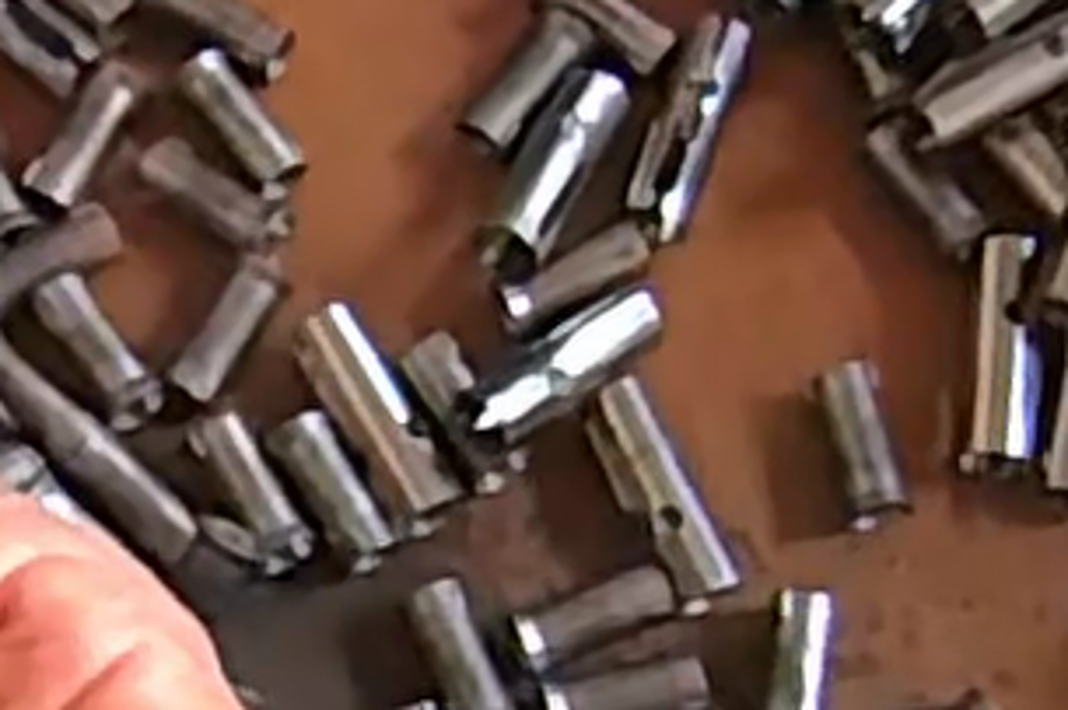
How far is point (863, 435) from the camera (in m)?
0.325
